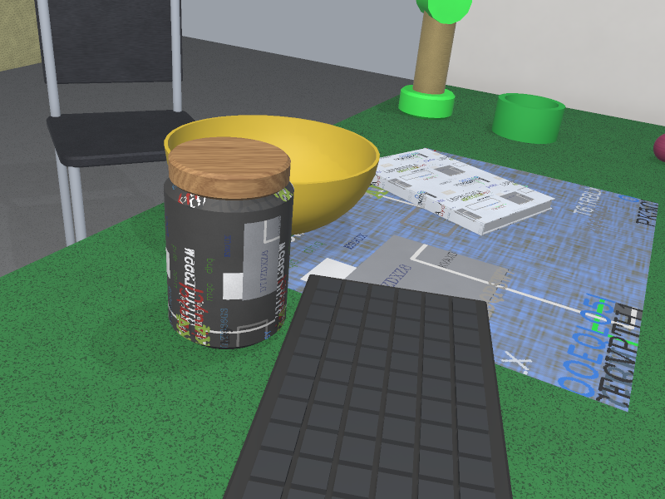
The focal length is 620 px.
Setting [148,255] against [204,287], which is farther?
[148,255]

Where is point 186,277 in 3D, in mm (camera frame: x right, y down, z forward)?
(-86, 16, 363)

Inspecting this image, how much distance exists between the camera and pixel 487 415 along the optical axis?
33.4 cm

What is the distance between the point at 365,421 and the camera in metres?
0.317

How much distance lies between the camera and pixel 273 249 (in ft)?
1.194

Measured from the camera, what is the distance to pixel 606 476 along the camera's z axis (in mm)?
321

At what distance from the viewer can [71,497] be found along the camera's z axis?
0.280 meters

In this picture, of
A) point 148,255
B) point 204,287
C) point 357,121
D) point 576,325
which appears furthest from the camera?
point 357,121

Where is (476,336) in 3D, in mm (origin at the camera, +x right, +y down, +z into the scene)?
(92, 56, 395)

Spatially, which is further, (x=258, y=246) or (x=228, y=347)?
(x=228, y=347)

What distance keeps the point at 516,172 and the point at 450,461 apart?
0.518 m

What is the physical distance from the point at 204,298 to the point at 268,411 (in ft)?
0.268

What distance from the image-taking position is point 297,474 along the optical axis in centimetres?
28.2

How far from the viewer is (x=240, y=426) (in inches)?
12.98

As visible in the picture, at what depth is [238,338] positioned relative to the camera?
0.378 metres

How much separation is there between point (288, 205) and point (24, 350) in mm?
180

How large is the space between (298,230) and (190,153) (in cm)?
16.3
